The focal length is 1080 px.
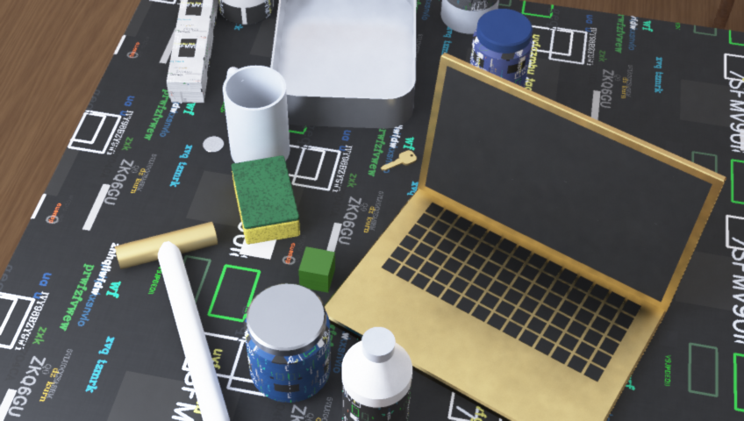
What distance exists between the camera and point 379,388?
0.980 metres

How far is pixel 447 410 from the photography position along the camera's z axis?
1099 mm

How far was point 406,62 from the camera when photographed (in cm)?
141.0

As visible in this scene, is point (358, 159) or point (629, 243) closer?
point (629, 243)

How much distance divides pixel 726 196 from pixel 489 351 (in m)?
0.374

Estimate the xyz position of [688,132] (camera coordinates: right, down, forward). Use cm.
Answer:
(39.4, -9.7, 134.5)

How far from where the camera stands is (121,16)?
243.5 centimetres

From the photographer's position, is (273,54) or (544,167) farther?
(273,54)

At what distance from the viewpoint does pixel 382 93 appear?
1.374 meters

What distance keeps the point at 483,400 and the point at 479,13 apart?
1.844 feet

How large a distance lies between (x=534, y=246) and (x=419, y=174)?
0.560 ft

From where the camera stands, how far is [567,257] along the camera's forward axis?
1.199 metres

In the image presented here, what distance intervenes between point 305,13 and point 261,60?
0.106 meters

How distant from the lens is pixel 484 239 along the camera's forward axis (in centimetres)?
122.0

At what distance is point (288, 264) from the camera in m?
1.209

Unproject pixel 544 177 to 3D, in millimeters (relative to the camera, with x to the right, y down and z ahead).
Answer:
(184, -35, 1151)

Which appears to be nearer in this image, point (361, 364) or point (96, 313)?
point (361, 364)
